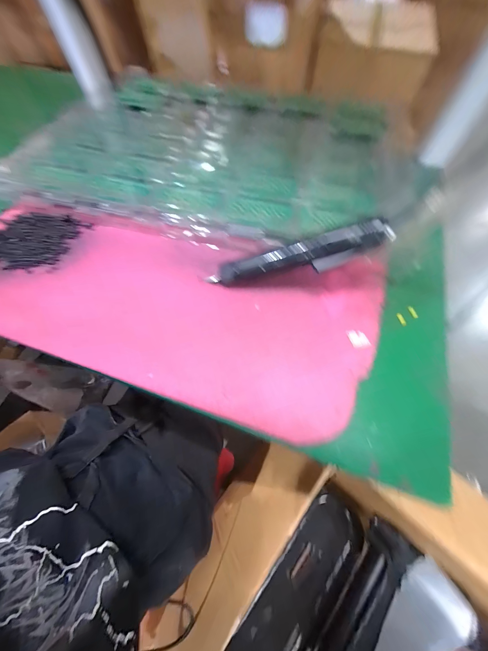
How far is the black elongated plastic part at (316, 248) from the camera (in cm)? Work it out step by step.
Endpoints: (219, 283), (392, 231)
Real span ~ 22.0 cm
Apparent span = sqrt((392 - 219)**2 + (283 - 231)**2) = 181 px
Focal length ~ 230 px
Distance = focal length * real span / apparent span = 230 * 22.0 / 181 = 28.0 cm
